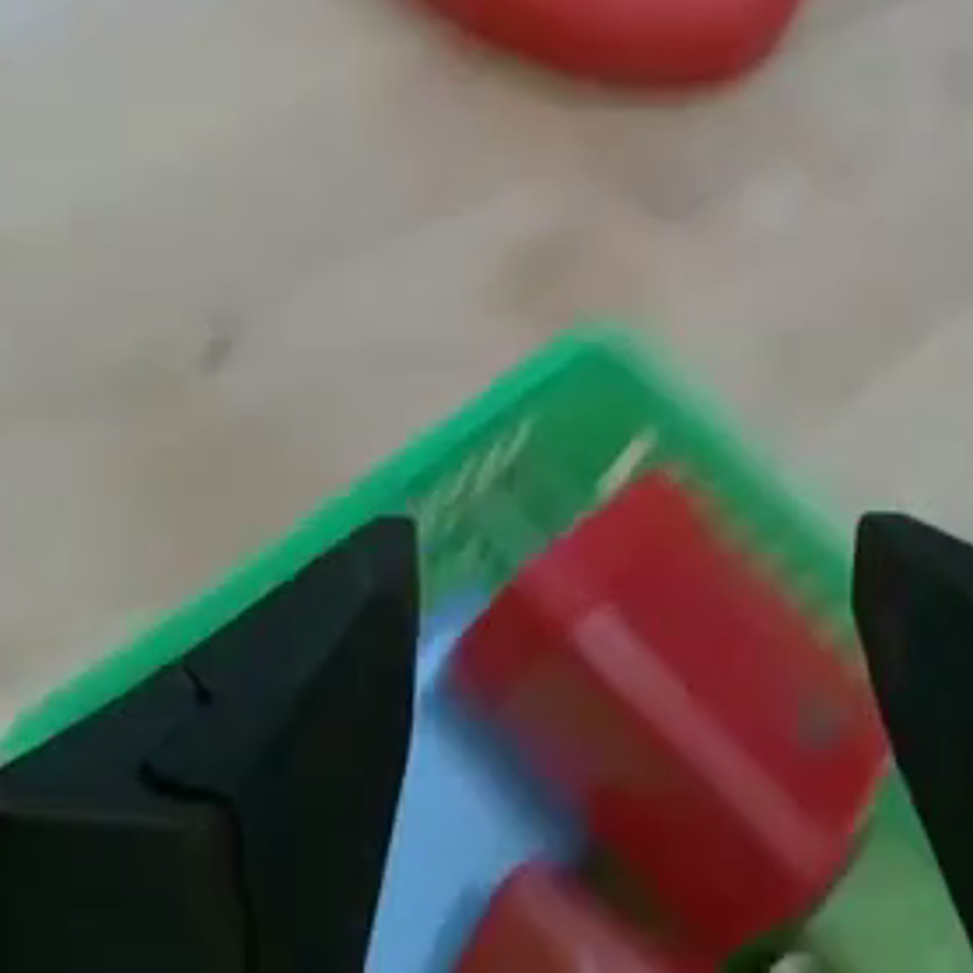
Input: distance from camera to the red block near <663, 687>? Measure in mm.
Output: About 151 millimeters
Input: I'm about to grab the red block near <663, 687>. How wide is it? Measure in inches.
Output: About 2.2 inches
